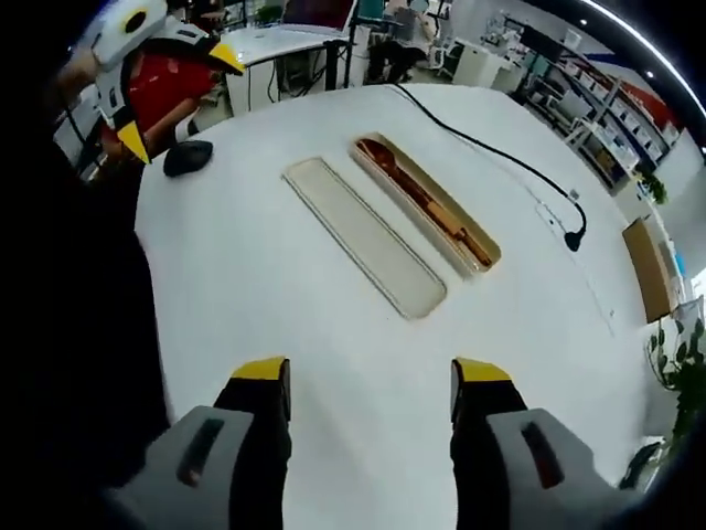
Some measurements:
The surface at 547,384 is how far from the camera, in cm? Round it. I'd say 18 centimetres.
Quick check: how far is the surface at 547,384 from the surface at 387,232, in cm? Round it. Straight line: 27 centimetres.
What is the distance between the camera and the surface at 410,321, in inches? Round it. It's 8 inches away.
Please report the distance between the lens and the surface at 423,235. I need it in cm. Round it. The depth is 25 centimetres.
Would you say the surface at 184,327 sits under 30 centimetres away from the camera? yes
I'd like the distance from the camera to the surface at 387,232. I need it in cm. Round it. About 25 centimetres.
